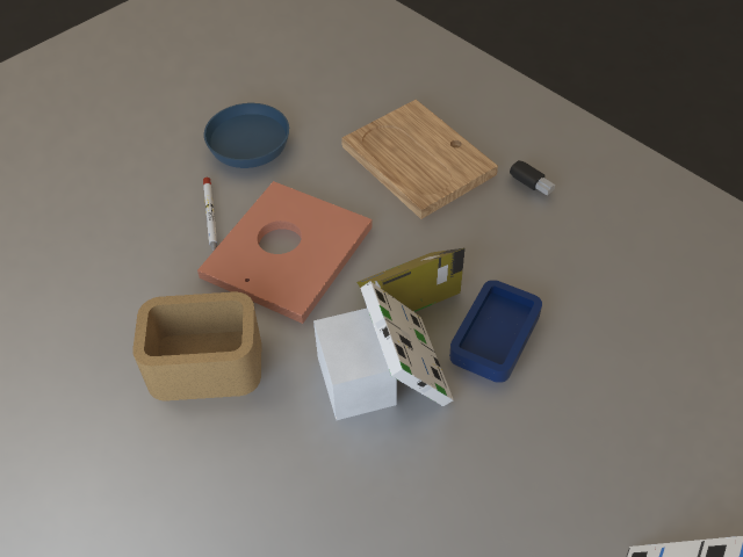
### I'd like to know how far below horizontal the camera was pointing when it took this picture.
~51 deg

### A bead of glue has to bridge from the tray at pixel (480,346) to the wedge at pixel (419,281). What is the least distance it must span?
~0.019 metres

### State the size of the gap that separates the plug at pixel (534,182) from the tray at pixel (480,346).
~0.132 metres

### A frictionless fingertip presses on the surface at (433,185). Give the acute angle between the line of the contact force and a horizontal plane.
~89 deg

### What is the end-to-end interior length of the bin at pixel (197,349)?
~0.078 metres

